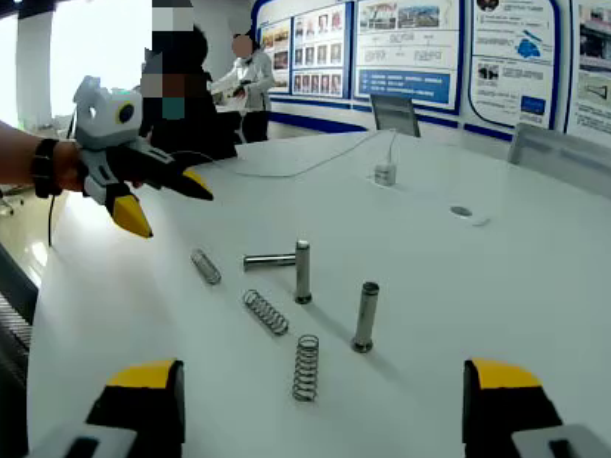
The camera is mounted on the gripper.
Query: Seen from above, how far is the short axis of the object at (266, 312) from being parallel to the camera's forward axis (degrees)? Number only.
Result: 52
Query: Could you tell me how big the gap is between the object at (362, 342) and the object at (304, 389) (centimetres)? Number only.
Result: 3
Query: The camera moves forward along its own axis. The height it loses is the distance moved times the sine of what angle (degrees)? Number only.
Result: 26
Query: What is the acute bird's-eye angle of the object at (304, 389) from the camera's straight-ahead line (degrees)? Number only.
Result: 2
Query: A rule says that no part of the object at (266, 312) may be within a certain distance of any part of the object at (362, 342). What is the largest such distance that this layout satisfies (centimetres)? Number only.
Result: 5
